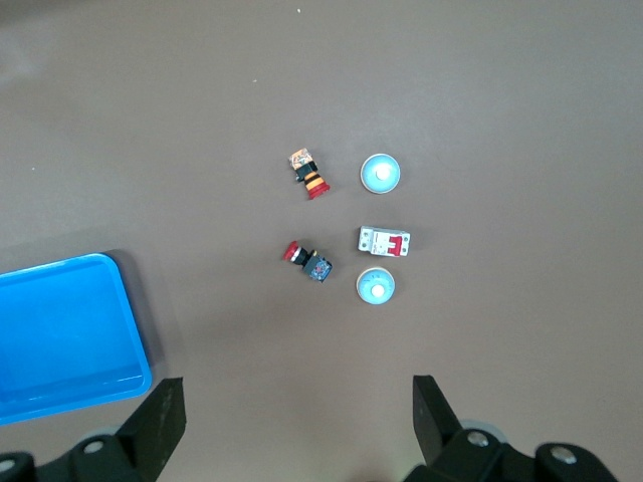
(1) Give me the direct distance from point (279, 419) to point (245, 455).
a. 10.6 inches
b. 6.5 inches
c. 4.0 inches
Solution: c
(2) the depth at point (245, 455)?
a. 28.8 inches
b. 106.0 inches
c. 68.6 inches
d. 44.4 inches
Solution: a
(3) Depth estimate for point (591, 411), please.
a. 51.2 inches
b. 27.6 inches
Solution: b
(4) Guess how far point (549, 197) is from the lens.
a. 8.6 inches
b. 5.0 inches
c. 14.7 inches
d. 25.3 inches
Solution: d
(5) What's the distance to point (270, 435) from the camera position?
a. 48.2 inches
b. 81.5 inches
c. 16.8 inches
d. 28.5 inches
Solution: d
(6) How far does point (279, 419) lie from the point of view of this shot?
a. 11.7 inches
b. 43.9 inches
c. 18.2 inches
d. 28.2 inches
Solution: d
